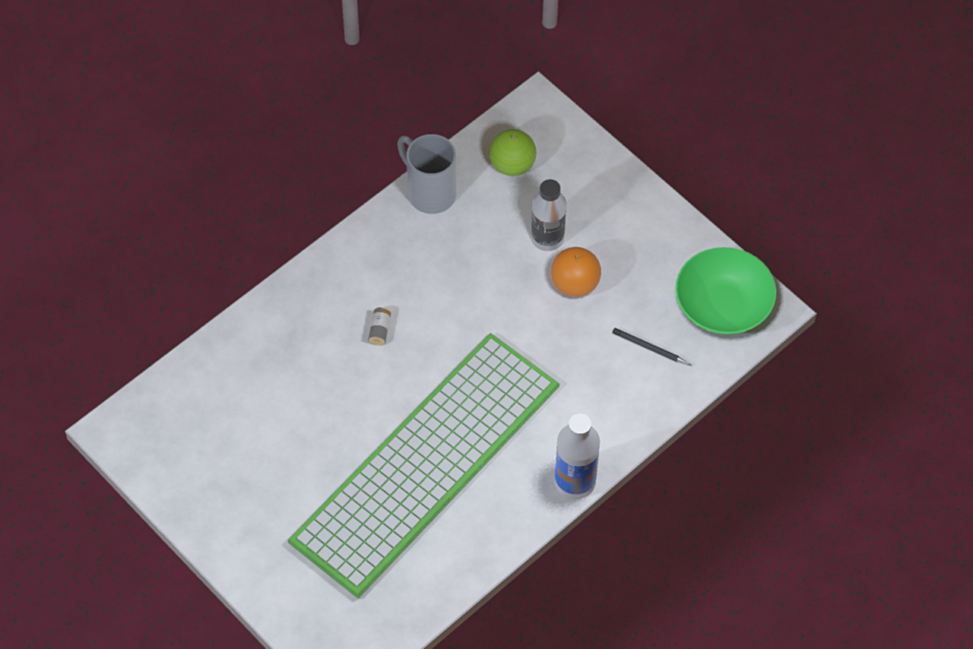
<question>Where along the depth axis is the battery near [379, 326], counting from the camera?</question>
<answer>~3.58 m</answer>
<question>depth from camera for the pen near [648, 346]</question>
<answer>~3.58 m</answer>
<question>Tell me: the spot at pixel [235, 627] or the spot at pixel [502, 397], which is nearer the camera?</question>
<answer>The spot at pixel [502, 397]</answer>
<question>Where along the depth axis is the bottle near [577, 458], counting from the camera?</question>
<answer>~3.37 m</answer>
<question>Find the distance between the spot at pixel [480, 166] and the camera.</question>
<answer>~3.75 m</answer>
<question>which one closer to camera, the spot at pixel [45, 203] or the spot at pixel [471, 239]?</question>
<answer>The spot at pixel [471, 239]</answer>
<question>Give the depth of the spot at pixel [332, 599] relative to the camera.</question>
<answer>~3.39 m</answer>
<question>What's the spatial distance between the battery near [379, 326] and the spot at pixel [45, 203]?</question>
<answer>~1.19 m</answer>
